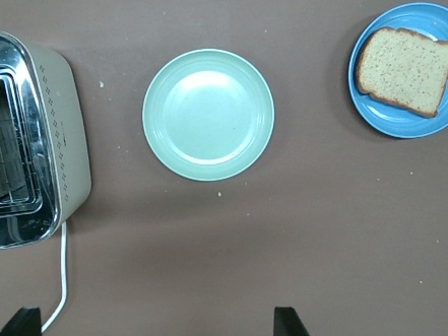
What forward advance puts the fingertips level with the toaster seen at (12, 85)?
0.279 m
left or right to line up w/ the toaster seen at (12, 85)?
left
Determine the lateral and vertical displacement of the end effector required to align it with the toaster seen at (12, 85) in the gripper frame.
left: 0.179 m and up: 0.128 m
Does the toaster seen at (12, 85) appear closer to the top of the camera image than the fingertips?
yes
